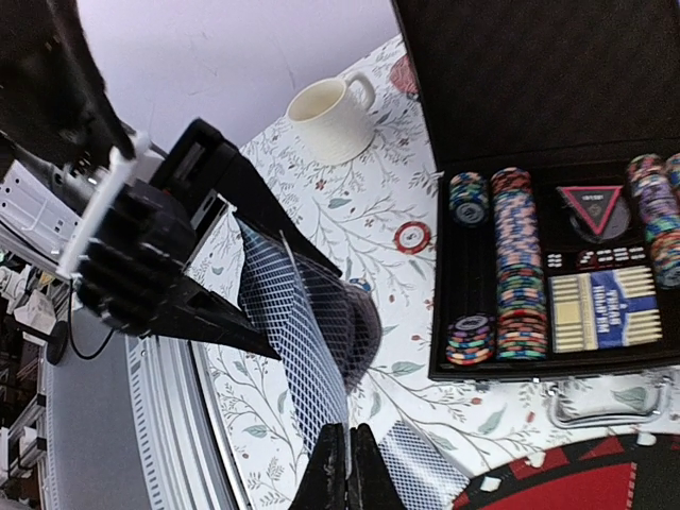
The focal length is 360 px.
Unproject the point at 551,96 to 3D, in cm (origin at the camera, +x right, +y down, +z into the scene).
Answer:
(20.4, -15.2, 28.8)

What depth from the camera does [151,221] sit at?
0.079 metres

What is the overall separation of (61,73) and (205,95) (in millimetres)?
575

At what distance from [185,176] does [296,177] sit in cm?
37.9

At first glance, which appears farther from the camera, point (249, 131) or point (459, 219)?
point (249, 131)

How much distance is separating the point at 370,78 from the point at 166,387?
1.906 feet

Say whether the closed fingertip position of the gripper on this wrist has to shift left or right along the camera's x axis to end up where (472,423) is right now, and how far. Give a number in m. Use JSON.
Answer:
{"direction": "right", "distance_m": 0.107}

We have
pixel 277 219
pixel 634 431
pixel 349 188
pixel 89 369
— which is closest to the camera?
pixel 277 219

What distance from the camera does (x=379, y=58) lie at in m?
0.591

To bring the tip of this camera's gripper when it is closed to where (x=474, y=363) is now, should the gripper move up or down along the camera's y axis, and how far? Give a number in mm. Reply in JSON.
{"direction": "down", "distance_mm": 33}

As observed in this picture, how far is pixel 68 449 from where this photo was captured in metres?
0.486

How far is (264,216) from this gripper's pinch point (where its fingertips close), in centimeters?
10.2

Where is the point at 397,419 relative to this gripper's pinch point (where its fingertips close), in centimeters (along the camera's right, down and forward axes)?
(4.8, 9.5, 20.3)

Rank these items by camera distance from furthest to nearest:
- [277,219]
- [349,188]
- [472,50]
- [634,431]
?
[349,188] → [472,50] → [634,431] → [277,219]

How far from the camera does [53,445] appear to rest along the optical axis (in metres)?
0.515

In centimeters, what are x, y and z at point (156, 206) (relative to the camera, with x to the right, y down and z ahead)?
(-4.7, -1.2, 8.3)

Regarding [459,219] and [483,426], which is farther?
[459,219]

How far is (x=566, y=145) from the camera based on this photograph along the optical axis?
302mm

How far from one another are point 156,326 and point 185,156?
78 millimetres

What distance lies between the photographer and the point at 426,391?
0.297 metres

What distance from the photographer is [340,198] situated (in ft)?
1.504

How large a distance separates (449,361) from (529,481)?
123mm

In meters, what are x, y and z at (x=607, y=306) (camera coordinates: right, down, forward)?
(0.210, 0.043, 0.231)

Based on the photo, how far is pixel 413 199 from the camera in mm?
405

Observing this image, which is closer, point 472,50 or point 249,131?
point 472,50

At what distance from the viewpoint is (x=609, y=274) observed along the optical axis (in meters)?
0.241

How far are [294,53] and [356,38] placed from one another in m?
0.132
